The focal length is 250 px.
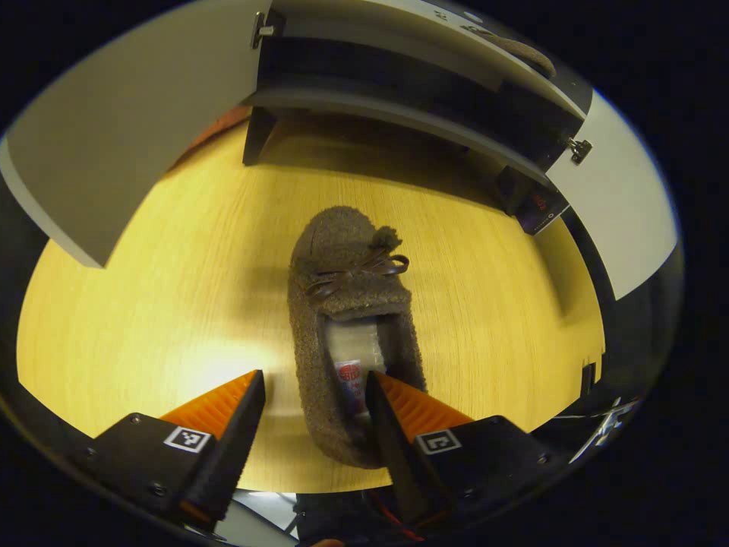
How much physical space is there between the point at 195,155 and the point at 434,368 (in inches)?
17.79

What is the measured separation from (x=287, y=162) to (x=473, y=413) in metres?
0.42

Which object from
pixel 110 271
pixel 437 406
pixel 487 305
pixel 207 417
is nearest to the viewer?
pixel 207 417

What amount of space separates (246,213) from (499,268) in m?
0.34

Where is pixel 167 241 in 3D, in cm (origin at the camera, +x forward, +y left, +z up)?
(19.2, 20.5, 4.0)

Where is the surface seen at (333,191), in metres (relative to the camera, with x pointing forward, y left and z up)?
(0.289, 0.036, 0.117)

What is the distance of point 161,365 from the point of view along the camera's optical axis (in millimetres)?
138

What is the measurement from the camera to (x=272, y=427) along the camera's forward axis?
148 mm

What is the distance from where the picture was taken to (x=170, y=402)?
0.13 meters

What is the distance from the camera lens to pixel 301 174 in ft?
0.96

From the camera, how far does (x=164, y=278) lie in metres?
0.17

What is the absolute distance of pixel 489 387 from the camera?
0.722 feet

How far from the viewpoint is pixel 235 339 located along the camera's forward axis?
0.17 meters

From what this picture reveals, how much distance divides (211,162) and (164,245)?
0.17 metres

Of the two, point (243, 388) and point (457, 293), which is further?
point (457, 293)

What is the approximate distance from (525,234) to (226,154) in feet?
1.77

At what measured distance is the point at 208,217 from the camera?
22.1 cm

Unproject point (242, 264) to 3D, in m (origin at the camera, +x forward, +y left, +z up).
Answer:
(0.208, 0.114, 0.010)

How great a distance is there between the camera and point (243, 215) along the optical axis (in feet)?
0.77

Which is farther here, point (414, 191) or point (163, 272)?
point (414, 191)

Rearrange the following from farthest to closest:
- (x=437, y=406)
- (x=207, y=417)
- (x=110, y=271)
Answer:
1. (x=110, y=271)
2. (x=437, y=406)
3. (x=207, y=417)

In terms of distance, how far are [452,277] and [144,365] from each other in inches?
13.24
